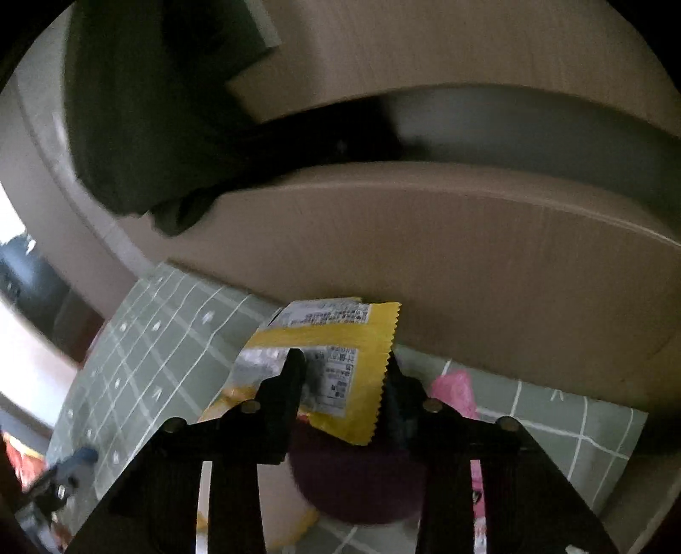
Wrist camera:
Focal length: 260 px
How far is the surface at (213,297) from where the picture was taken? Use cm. Roughly 25.8 cm.
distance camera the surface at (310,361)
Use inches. Around 4.5 in.
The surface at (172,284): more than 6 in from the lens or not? yes
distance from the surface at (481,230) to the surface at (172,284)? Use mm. roughly 369 mm
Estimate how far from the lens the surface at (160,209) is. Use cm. Around 18.9 cm.
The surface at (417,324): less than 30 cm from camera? yes
